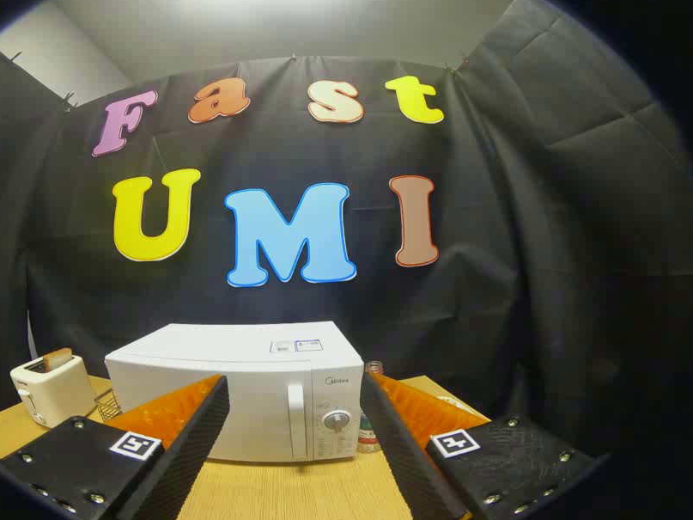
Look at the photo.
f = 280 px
> Depth comparison between the spot at pixel (x=509, y=338) and the microwave seen at (x=247, y=393): which is farther?
spot at pixel (x=509, y=338)
> Depth comparison between the spot at pixel (x=238, y=385) and the spot at pixel (x=108, y=316): which is farther?
spot at pixel (x=108, y=316)
> Depth comparison between the spot at pixel (x=77, y=375) and the spot at pixel (x=531, y=221): which is farther?
spot at pixel (x=531, y=221)
> If you stretched a string from the microwave seen at (x=247, y=393) straight to the spot at pixel (x=238, y=385), how long would it be in cm? Digits only.
1.8
> camera to the spot at pixel (x=263, y=269) distance pls
I need it in cm. Digits only.
70.9
